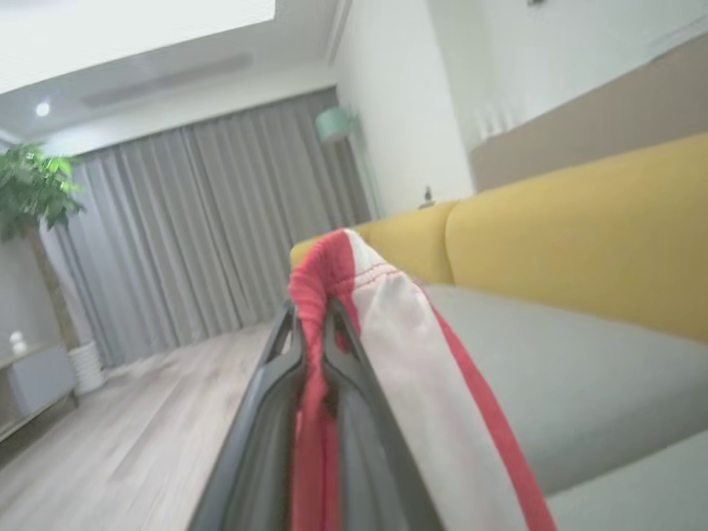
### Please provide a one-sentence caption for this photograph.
A gripper holds a red and white piece of fabric in a bright living room.

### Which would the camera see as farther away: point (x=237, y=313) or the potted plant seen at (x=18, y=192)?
point (x=237, y=313)

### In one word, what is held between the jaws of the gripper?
Fabric

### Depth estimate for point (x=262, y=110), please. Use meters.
3.54

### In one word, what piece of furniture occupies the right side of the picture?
Sofa

